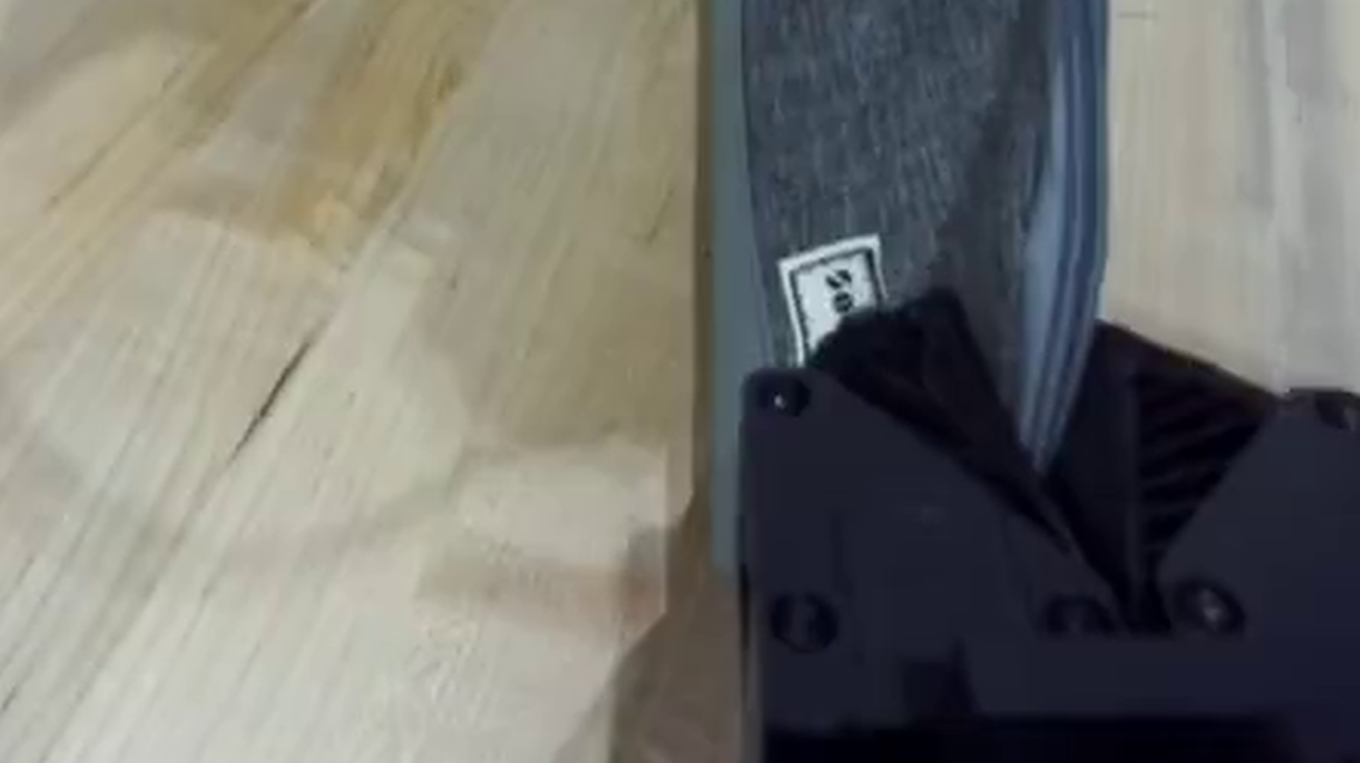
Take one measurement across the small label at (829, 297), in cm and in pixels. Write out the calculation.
Physical span ≈ 1.7 cm
Edge pixels: (788, 306), (881, 286)
Apparent span = √((881 - 788)² + (306 - 286)²) = 95 px
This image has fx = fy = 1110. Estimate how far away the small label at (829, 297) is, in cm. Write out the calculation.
Depth = focal length · physical span / apparent span = 1110 · 1.7 / 95 = 19.9 cm
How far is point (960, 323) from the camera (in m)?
0.18
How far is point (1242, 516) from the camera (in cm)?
14.1
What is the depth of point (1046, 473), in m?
0.17
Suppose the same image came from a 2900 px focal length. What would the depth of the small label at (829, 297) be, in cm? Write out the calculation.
Depth = focal length · physical span / apparent span = 2900 · 1.7 / 95 = 51.9 cm
